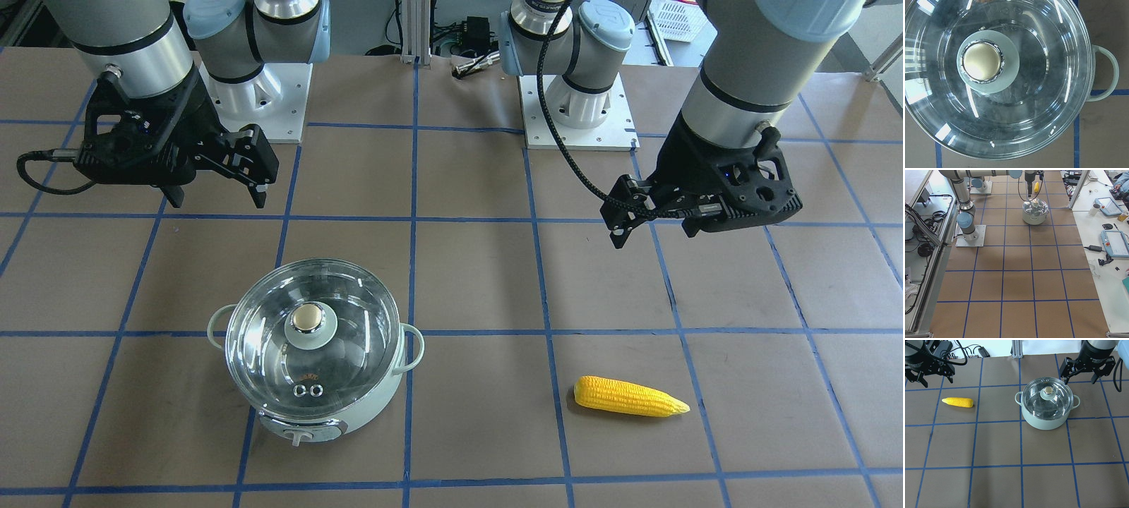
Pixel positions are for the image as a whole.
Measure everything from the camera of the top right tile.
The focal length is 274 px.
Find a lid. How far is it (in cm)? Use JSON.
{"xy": [993, 57], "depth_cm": 27.2}
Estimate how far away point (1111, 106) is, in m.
0.471
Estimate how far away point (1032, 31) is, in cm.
37.3
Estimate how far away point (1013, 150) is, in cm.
34.3
